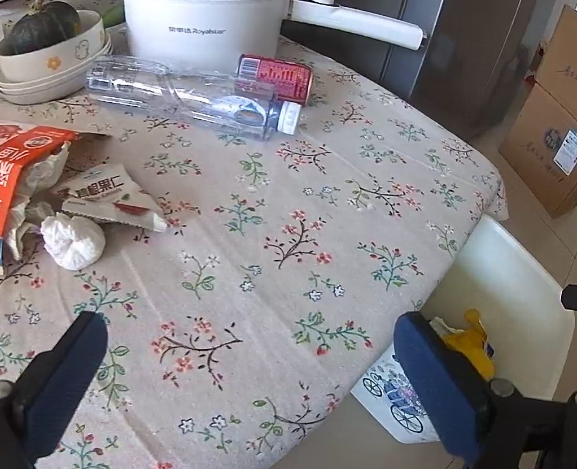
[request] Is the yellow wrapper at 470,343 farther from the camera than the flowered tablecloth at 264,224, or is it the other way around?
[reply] The yellow wrapper.
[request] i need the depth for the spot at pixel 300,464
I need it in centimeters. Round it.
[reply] Approximately 42 centimeters.
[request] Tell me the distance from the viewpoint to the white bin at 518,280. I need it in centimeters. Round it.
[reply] Approximately 40 centimeters.
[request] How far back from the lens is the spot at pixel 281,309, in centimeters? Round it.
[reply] Approximately 23 centimeters.
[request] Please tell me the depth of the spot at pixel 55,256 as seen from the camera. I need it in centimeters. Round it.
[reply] Approximately 21 centimeters.
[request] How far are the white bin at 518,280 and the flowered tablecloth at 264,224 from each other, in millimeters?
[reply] Approximately 372 millimeters.
